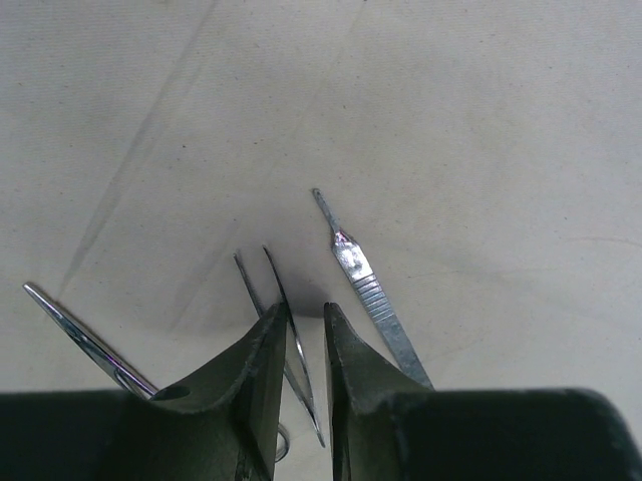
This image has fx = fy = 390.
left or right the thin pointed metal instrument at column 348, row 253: Right.
